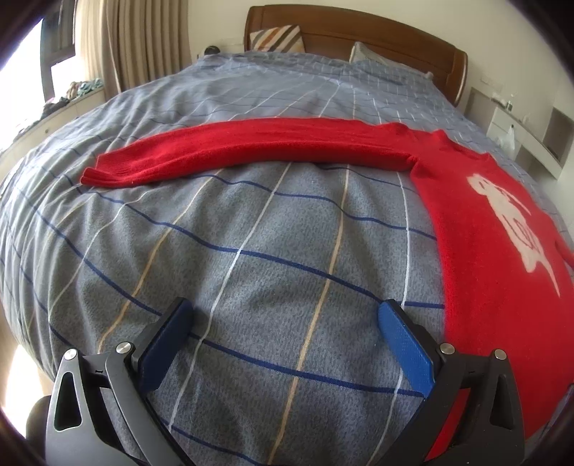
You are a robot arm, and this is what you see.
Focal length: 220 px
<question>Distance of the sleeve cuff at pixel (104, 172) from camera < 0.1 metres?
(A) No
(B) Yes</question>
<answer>A</answer>
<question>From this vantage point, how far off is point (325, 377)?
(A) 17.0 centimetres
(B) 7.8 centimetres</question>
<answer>B</answer>
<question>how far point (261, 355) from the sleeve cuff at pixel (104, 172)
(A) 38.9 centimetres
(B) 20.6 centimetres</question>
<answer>B</answer>
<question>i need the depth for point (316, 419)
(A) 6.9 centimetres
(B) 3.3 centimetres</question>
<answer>A</answer>
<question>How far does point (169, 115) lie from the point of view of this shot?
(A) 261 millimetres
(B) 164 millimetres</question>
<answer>A</answer>
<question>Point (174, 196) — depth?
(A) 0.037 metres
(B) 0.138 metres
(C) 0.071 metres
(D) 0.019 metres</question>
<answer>B</answer>
